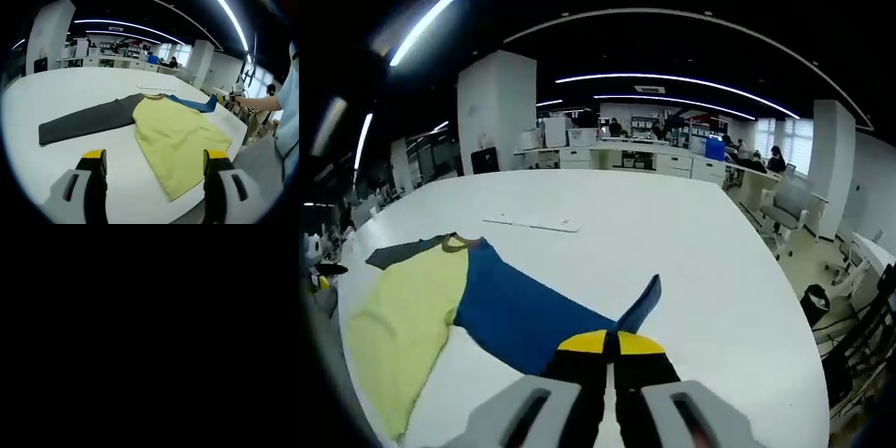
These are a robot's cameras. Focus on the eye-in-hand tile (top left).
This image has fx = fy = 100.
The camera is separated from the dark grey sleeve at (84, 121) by 9 inches.
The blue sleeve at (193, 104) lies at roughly 22 inches from the camera.
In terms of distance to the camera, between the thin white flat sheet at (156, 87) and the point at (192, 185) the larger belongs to the thin white flat sheet at (156, 87).
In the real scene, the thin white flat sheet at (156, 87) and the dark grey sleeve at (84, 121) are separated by 19 inches, point to point.
